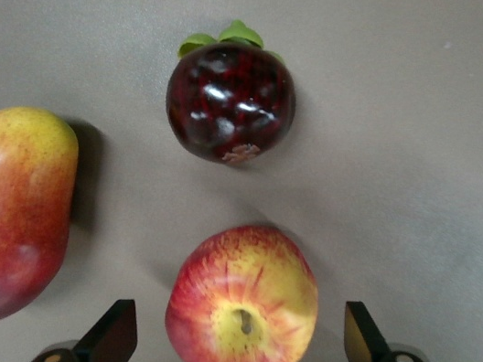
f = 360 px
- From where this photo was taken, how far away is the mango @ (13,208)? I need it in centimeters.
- 16.3 centimeters
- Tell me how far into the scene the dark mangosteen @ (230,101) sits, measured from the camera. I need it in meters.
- 0.149 meters
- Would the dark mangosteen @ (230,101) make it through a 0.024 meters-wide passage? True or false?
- false
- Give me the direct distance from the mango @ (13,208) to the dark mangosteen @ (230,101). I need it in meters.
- 0.114 meters
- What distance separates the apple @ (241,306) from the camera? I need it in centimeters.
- 15.1 centimeters
